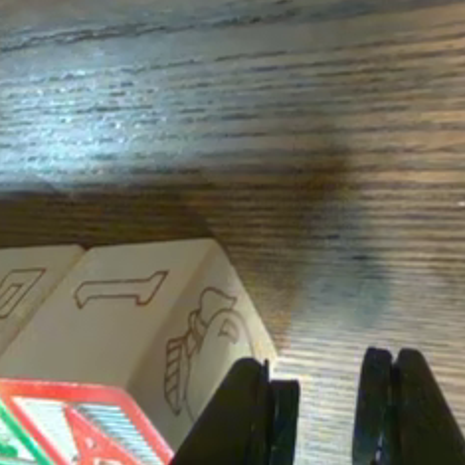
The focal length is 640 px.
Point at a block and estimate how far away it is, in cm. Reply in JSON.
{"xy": [107, 374], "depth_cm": 8.6}
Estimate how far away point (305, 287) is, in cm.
10.7
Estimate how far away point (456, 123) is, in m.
0.080
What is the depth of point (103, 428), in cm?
9.1
